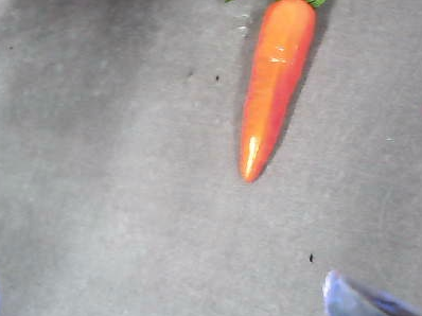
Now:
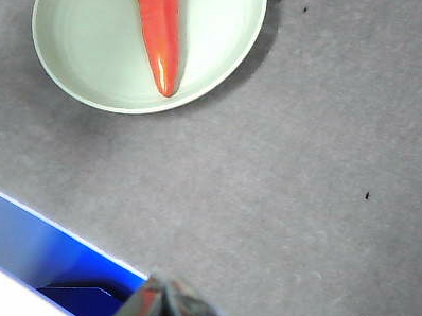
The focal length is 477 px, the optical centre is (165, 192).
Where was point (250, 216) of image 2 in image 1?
[201, 301]
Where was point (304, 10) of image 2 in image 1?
[218, 78]
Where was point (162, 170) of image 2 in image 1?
[109, 267]
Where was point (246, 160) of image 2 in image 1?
[187, 242]
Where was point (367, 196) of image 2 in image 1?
[312, 258]
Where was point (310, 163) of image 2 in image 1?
[249, 234]
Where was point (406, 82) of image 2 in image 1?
[328, 132]
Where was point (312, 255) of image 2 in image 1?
out of view
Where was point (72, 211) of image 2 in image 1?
out of view
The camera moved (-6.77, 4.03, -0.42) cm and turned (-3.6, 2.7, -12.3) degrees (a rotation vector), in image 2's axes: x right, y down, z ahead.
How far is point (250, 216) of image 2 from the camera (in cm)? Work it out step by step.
Match in image 1: (201, 301)
Lens distortion: small
Corrected for the turn = (201, 301) rotated by (3.6, -2.7, 12.3) degrees = (158, 273)
Parallax in x = 158 − 250 = -92 px
Pixels from centre = 158 − 165 = -7 px
Depth = (focal length × move right − pixels from centre × move ahead) / parallax = (477 × (-6.77) − (-7) × (-0.42)) / (-92) = (-3229.29 − 2.94) / (-92) = -3232.23 / (-92) = 35.1 cm
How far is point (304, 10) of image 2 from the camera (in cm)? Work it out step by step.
Match in image 1: (218, 78)
Lens distortion: small
Corrected for the turn = (218, 78) rotated by (3.6, -2.7, 12.3) degrees = (223, 58)
Parallax in x = 223 − 304 = -81 px
Pixels from centre = 223 − 165 = 58 px
Depth = (focal length × move right − pixels from centre × move ahead) / parallax = (477 × (-6.77) − 58 × (-0.42)) / (-81) = (-3229.29 − (-24.36)) / (-81) = -3204.93 / (-81) = 39.6 cm
